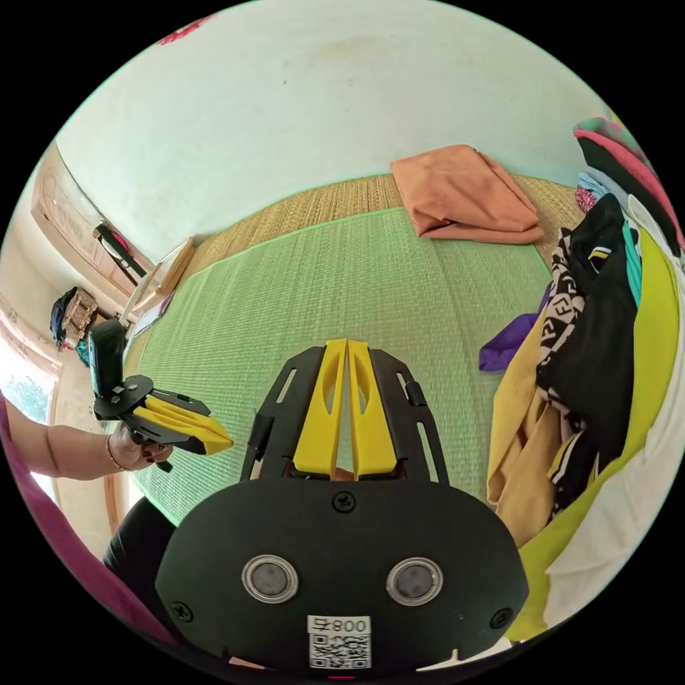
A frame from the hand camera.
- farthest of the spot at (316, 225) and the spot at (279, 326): spot at (316, 225)
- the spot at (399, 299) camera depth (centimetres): 31.1
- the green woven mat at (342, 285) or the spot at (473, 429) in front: spot at (473, 429)
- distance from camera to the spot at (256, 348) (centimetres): 36.5
